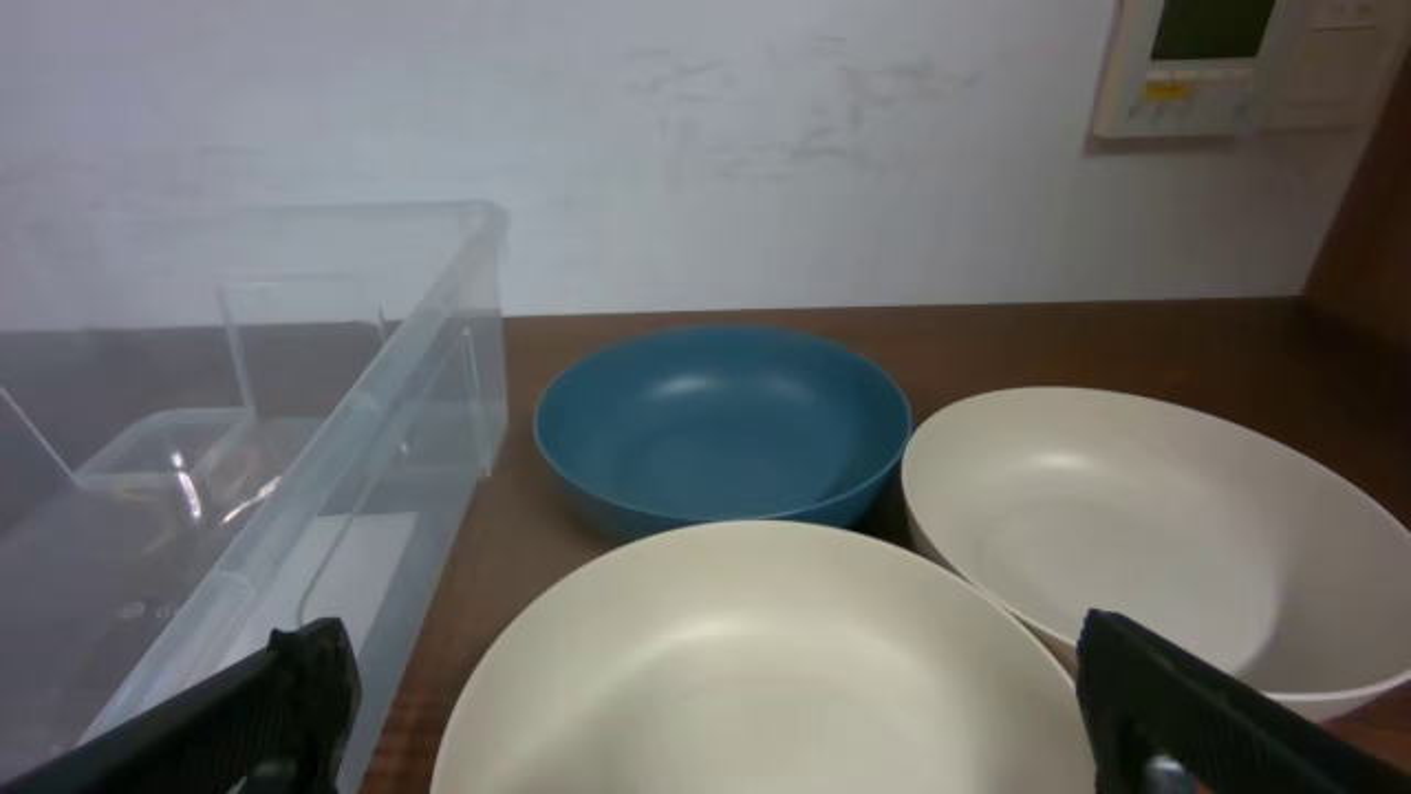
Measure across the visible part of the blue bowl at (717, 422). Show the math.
Actual size ≈ 19.4 cm
Edges: (537, 441), (909, 418)
Apparent size = √((909 − 537)² + (441 − 418)²) = 373 px
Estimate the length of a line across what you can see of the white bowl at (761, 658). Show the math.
Actual size ≈ 18.7 cm
Edges: (486, 657), (1050, 657)
Apparent size = 1050 − 486 = 564 px
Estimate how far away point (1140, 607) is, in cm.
31.7
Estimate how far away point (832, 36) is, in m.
0.501
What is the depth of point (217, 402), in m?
0.470
